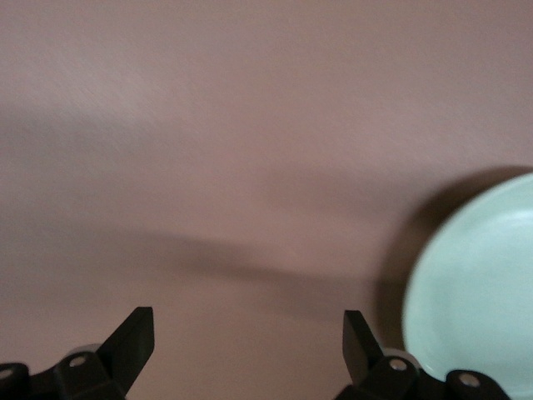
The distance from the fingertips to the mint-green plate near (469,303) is 17.2 centimetres.
